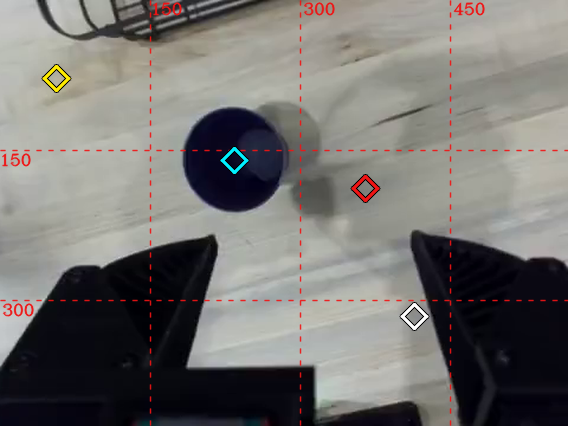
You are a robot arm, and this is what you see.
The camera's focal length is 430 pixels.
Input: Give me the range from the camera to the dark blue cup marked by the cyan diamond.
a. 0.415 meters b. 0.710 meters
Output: a. 0.415 meters
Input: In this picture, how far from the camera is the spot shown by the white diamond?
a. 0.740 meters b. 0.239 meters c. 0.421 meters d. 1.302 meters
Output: c. 0.421 meters
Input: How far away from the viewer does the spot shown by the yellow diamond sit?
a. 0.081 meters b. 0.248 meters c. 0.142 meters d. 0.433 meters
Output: d. 0.433 meters
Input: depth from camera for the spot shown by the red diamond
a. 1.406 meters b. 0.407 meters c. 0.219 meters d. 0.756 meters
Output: b. 0.407 meters
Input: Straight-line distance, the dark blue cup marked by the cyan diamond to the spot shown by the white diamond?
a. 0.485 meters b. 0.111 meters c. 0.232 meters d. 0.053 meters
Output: c. 0.232 meters
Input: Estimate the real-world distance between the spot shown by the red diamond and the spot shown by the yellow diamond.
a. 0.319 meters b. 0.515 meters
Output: a. 0.319 meters
